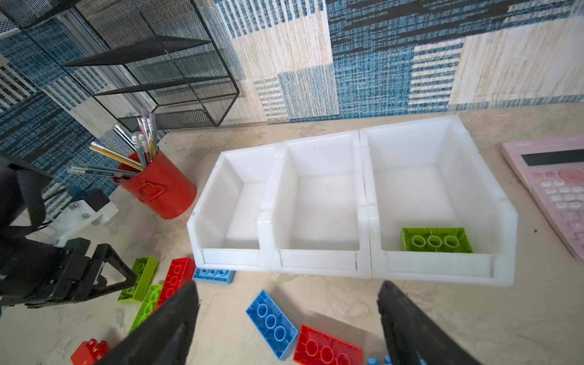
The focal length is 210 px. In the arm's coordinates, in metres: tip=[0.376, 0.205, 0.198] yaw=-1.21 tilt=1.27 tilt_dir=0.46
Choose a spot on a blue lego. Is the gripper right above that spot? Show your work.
Blue lego: at (271, 318)
Spot straight below the gripper: (336, 351)
Offset right in the image ≈ -0.071 m
Offset up in the image ≈ 0.033 m
Image right, in the arm's axes = (cos(yaw), sin(yaw)) = (cos(-1.21), sin(-1.21)) = (0.353, -0.936)
Image up, in the arm's axes = (-sin(yaw), cos(yaw)) = (0.936, 0.353)
Move = offset right * image right + offset up * image up = -0.071 * (0.353, -0.936) + 0.033 * (0.936, 0.353) = (0.006, 0.078) m
Goal = tip + move = (0.376, 0.205) + (0.006, 0.078) = (0.382, 0.283) m
Length of the move = sqrt(0.006^2 + 0.078^2) = 0.078 m
Lined up (within 0.02 m)? 0.078 >= 0.02, so no
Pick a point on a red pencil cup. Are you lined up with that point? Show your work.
Red pencil cup: at (161, 189)
Spot straight below the gripper: (336, 351)
Offset right in the image ≈ -0.277 m
Offset up in the image ≈ 0.232 m
Image right, in the arm's axes = (cos(yaw), sin(yaw)) = (cos(-1.21), sin(-1.21)) = (0.353, -0.936)
Image up, in the arm's axes = (-sin(yaw), cos(yaw)) = (0.936, 0.353)
Move = offset right * image right + offset up * image up = -0.277 * (0.353, -0.936) + 0.232 * (0.936, 0.353) = (0.119, 0.341) m
Goal = tip + move = (0.376, 0.205) + (0.119, 0.341) = (0.495, 0.546) m
Length of the move = sqrt(0.119^2 + 0.341^2) = 0.361 m
Lined up (within 0.02 m)? 0.361 >= 0.02, so no
